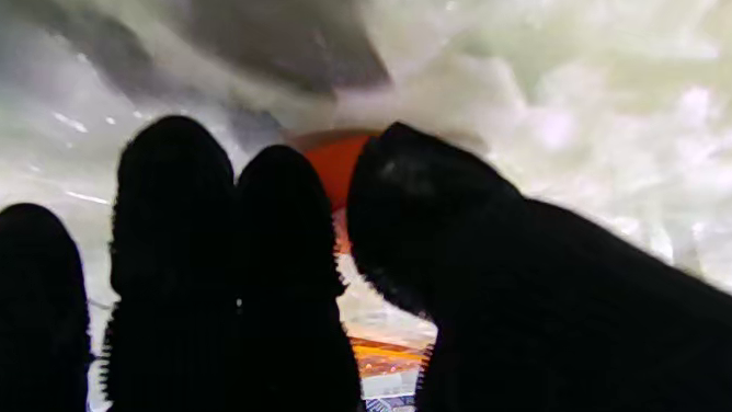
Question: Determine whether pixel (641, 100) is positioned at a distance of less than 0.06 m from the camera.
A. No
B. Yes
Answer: A.

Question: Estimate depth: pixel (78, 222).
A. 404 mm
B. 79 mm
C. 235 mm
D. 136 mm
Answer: D.

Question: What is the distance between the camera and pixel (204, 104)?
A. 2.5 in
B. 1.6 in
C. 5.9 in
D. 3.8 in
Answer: D.

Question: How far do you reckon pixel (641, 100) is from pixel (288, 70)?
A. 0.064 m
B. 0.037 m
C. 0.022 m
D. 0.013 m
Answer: A.

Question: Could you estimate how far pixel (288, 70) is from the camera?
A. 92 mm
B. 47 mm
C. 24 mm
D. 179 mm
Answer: A.

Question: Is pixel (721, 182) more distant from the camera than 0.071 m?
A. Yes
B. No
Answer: A.

